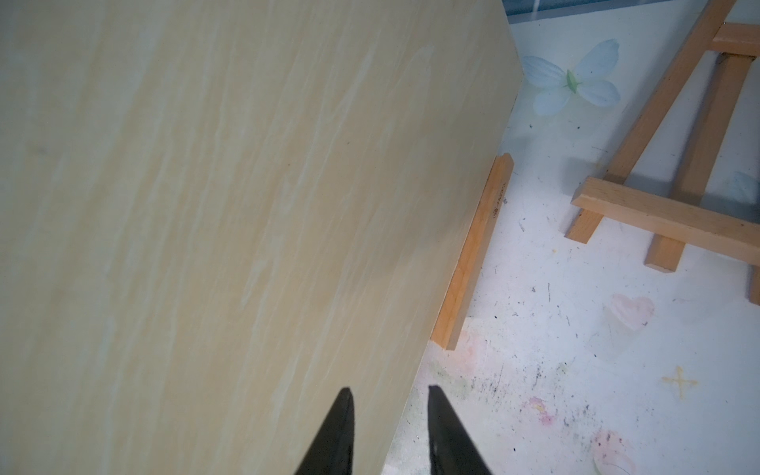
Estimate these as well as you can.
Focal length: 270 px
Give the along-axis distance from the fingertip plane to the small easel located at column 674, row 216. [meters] Close to 0.162 meters.
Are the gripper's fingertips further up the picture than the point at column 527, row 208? No.
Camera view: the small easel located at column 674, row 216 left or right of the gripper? Right, judging by the image.
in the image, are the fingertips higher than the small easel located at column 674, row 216 No.
